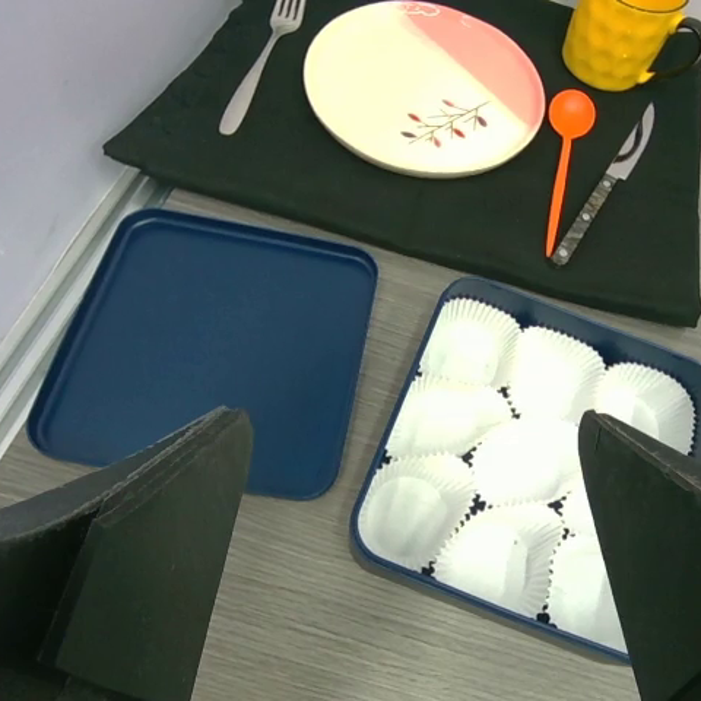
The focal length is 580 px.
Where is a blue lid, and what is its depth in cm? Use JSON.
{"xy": [202, 314], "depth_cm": 38.8}
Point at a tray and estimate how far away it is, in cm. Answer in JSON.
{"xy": [618, 346], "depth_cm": 38.4}
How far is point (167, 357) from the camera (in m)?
0.371
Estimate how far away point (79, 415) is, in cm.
34.8
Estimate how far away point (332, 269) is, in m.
0.415
